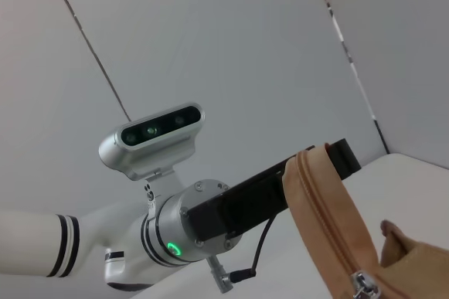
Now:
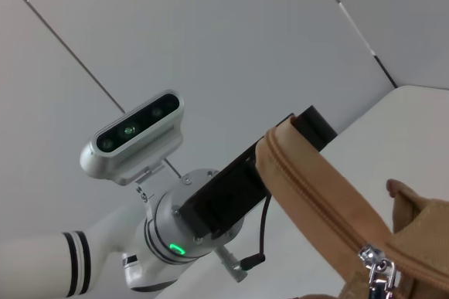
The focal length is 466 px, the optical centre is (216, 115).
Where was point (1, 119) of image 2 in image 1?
[13, 98]
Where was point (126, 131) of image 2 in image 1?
[148, 131]
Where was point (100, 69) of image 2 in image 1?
[118, 72]
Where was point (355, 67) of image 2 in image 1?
[353, 126]
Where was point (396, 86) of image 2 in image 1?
[388, 152]
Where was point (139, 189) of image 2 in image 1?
[147, 187]
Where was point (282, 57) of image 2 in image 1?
[288, 101]
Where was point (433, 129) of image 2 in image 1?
[416, 199]
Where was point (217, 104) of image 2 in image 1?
[218, 131]
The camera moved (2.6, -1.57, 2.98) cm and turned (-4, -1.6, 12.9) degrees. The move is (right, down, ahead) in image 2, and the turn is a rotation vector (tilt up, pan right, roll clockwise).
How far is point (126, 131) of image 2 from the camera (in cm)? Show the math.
In image 1: (148, 131)
Lens distortion: small
Corrected for the turn = (148, 131) rotated by (4, 1.6, -12.9) degrees = (163, 112)
Shift in x = 163 − 126 = 37 px
Pixels from centre = 163 − 216 = -53 px
Depth = (focal length × move right − pixels from centre × move ahead) / shift = (466 × 2.6 − (-53) × 2.98) / 37 = (1211.6 − (-157.94)) / 37 = 1369.54 / 37 = 37.0 cm
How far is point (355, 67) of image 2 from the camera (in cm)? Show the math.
In image 1: (353, 126)
Lens distortion: small
Corrected for the turn = (353, 126) rotated by (4, 1.6, -12.9) degrees = (363, 61)
Shift in x = 363 − 355 = 8 px, too small to triangulate
Estimated depth ≈ 86.3 cm
